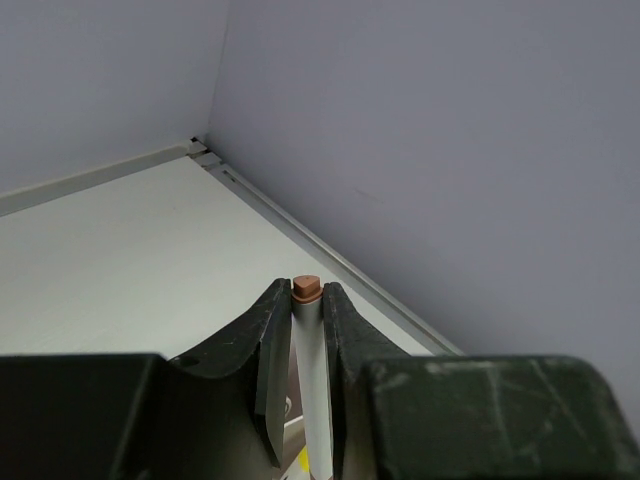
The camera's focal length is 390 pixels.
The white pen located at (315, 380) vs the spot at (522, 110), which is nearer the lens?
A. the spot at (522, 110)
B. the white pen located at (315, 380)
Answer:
B.
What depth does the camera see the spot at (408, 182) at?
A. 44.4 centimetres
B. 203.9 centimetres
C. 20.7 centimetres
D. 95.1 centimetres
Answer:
A.
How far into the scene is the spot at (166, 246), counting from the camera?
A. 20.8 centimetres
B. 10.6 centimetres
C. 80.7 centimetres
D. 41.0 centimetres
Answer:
D.
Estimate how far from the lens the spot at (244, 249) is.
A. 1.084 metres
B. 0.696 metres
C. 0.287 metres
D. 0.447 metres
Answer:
D.
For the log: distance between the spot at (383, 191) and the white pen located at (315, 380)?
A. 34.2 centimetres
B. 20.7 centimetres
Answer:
A.
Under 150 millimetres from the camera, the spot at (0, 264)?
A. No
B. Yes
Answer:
A.
